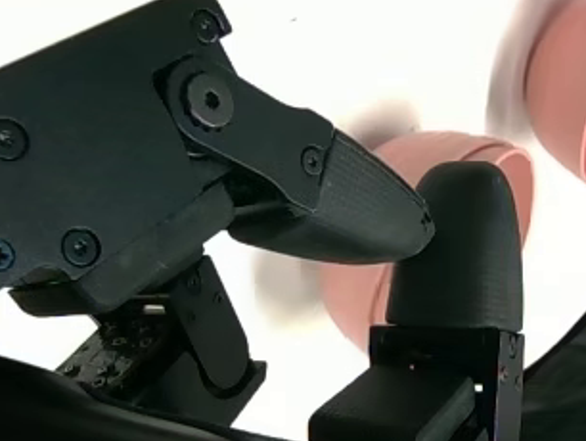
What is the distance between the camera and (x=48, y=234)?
0.240ft

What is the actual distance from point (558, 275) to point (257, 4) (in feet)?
1.383

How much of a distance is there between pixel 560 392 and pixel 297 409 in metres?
0.692

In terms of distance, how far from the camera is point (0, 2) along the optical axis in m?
0.216

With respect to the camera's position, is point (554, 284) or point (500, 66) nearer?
point (500, 66)

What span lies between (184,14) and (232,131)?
0.042 ft

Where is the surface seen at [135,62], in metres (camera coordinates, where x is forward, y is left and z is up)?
(0.081, 0.015, 0.015)

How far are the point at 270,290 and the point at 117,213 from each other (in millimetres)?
269

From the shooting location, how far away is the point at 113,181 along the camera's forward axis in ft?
0.256

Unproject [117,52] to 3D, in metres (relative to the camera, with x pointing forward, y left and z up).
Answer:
(0.080, 0.017, 0.016)

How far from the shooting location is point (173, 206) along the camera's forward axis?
0.082m

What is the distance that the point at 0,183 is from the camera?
71mm

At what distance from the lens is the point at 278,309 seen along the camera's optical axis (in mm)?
355

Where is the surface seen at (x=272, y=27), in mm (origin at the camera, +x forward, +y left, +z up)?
(287, 6, 69)

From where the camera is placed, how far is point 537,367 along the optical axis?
3.305ft

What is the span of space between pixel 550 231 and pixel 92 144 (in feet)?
1.737

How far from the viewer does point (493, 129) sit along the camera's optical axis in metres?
0.437

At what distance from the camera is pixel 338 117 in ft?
1.096

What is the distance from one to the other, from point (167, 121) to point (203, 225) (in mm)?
12
